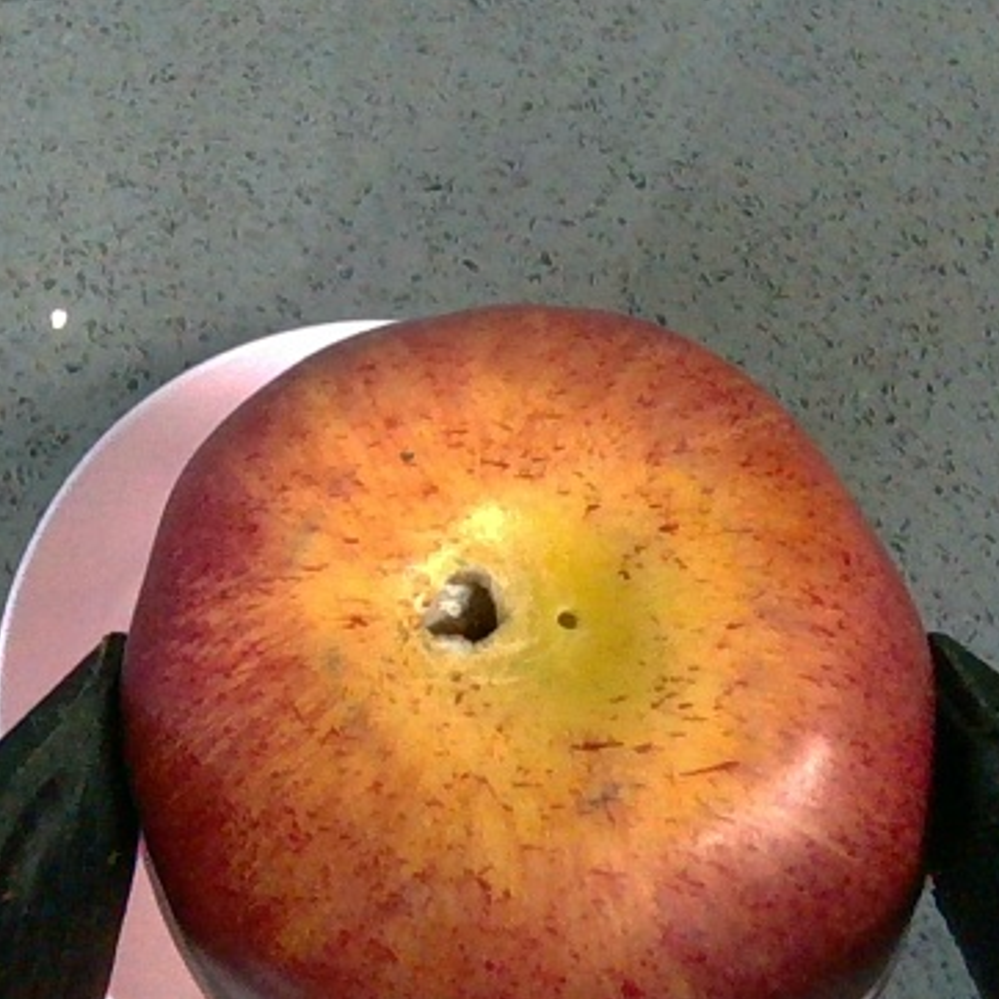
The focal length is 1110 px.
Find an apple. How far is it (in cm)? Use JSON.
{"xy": [528, 685], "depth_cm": 7.8}
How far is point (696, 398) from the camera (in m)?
0.089
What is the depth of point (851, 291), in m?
0.265
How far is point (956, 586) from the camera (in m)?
0.233
